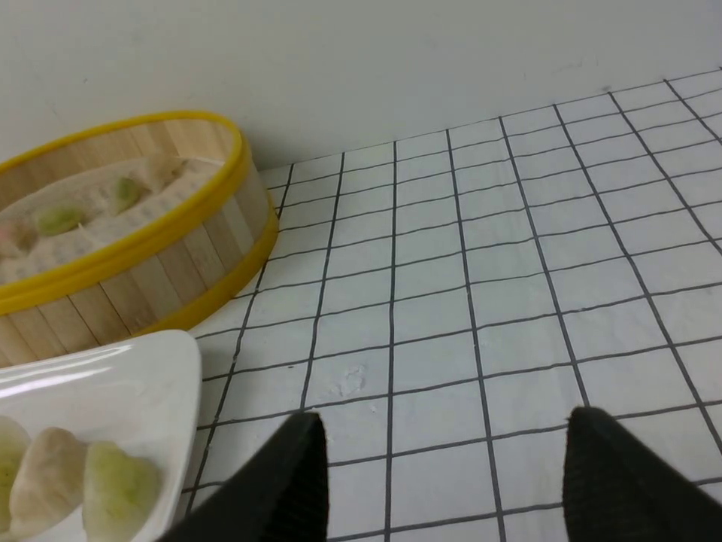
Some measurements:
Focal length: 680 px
quick q: the spot at (2, 66) farther from cam than the spot at (632, 302)? Write 1 for yes and 0 for no.
Answer:
1
depth from camera for the spot at (486, 519)
Report lengths in inches. Tell me briefly.
Answer:
I'd estimate 10.8 in.
Is distance camera to the spot at (606, 324) smaller than 6.2 in? Write 1 for yes and 0 for no.
Answer:
0
Given 8 in, is the spot at (229, 505) nearer the camera than that? Write 1 for yes and 0 for no.
Answer:
1
I'd like the distance from the camera to the spot at (140, 105). Report lengths in inches. Tell me briefly.
Answer:
Roughly 24.0 in.
How far does the camera sit from the spot at (477, 427) in inches? Tell me briefly.
Answer:
12.4 in, roughly.
